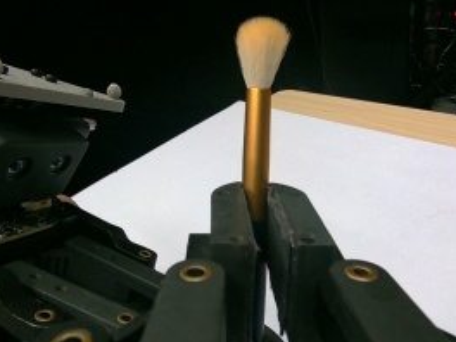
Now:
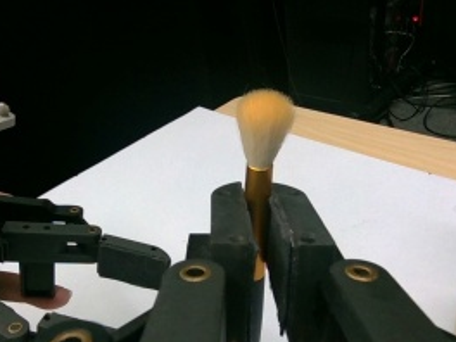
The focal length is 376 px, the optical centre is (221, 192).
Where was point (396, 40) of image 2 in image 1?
[436, 37]
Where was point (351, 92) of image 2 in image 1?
[390, 91]
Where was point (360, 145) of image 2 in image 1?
[421, 134]
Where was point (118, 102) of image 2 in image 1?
[152, 105]
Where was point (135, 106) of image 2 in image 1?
[169, 109]
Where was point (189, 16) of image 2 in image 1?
[222, 18]
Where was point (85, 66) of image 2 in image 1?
[120, 69]
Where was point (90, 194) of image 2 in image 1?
[132, 188]
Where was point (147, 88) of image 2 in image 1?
[181, 91]
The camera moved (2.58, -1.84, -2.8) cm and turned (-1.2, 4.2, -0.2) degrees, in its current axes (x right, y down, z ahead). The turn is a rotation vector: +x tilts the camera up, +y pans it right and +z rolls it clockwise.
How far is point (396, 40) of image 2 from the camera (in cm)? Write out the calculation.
Same point in image 1: (436, 37)
Lens distortion: small
With the camera's turn undone = (436, 37) rotated by (1.2, -4.2, 0.2) degrees = (403, 34)
Parallax in x = 403 - 396 = 7 px, too small to triangulate
Depth ≈ 177.8 cm
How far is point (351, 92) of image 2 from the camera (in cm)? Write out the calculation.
Same point in image 1: (390, 91)
Lens distortion: small
With the camera's turn undone = (390, 91) rotated by (1.2, -4.2, 0.2) degrees = (359, 86)
Parallax in x = 359 - 351 = 8 px, too small to triangulate
Depth ≈ 161.2 cm
